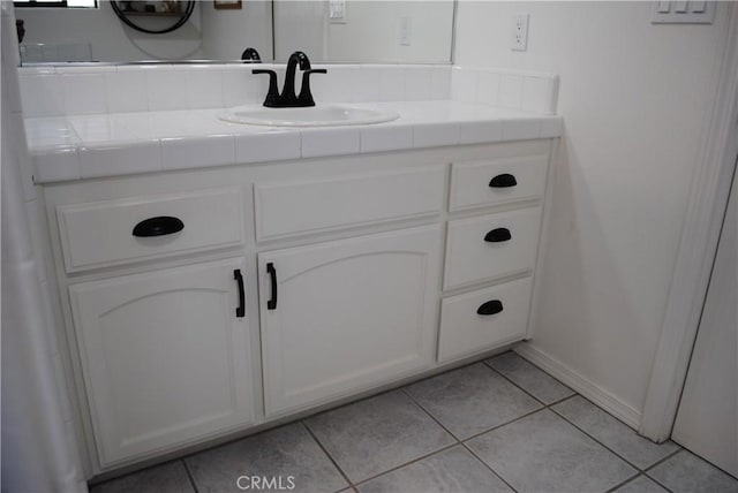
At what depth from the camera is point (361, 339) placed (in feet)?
5.40

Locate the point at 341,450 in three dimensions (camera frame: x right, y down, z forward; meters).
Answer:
(-0.07, 0.54, 1.61)

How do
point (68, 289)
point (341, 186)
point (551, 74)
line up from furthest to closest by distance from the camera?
point (551, 74), point (341, 186), point (68, 289)

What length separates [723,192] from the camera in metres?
1.44

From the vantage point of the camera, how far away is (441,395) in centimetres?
187

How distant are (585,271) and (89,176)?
138 cm

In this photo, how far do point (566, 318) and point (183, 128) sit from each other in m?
1.28

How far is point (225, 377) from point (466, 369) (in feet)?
2.89

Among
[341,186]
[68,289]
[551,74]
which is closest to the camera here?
[68,289]

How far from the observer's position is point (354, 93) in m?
1.99

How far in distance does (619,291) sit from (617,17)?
75 centimetres

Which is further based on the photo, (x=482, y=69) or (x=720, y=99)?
(x=482, y=69)

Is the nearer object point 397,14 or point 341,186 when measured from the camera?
point 341,186

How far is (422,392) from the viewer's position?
1.88m

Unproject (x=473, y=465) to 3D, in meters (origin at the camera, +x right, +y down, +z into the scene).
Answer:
(0.27, 0.57, 1.57)

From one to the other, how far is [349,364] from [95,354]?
653 mm

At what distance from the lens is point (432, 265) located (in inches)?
66.9

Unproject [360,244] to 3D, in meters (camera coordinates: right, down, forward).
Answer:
(-0.02, 0.00, 1.54)

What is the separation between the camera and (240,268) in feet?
4.54

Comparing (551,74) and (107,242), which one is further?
(551,74)

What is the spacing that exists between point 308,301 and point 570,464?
2.66 feet

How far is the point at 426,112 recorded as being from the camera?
71.1 inches

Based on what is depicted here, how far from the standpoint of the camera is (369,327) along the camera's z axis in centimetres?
165
